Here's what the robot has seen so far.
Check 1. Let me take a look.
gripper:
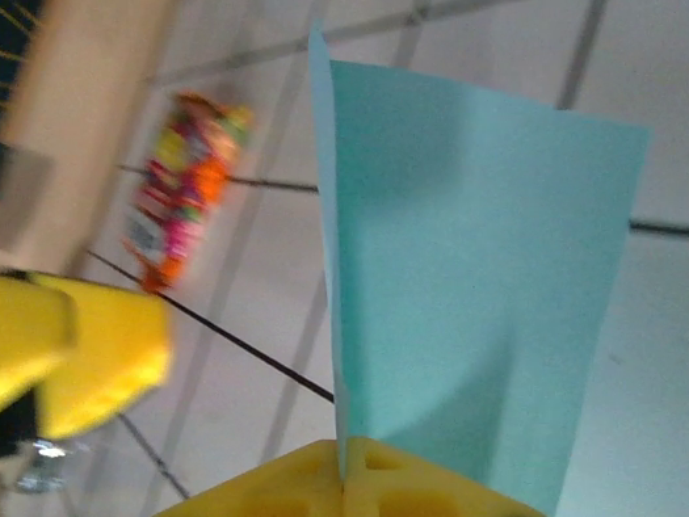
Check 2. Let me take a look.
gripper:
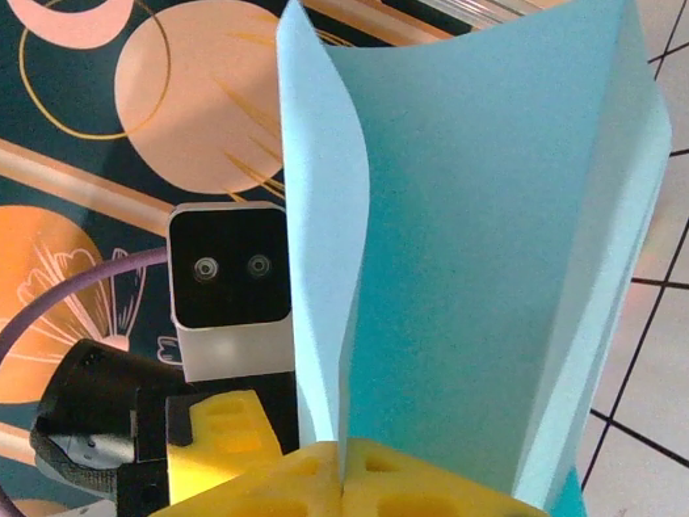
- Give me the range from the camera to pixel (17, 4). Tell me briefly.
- It's about 62.5 centimetres away.
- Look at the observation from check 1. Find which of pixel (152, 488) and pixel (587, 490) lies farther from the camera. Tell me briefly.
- pixel (152, 488)
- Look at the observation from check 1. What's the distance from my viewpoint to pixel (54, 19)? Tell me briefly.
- Its depth is about 57.5 centimetres.
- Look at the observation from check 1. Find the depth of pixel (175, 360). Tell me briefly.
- I'd say 36.3 centimetres.
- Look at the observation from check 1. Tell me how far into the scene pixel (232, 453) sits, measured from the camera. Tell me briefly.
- 28.6 centimetres from the camera.
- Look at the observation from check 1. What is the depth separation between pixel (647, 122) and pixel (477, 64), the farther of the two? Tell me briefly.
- About 6.2 centimetres further away.
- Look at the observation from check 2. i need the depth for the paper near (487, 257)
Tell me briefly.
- It's 11.8 centimetres away.
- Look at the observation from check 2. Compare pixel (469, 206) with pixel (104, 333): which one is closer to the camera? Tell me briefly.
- I'd say pixel (469, 206).
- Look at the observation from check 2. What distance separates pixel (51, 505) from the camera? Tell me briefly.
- Roughly 63.8 centimetres.
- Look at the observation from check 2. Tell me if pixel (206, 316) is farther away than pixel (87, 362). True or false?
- false
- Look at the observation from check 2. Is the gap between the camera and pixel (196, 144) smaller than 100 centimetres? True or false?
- true
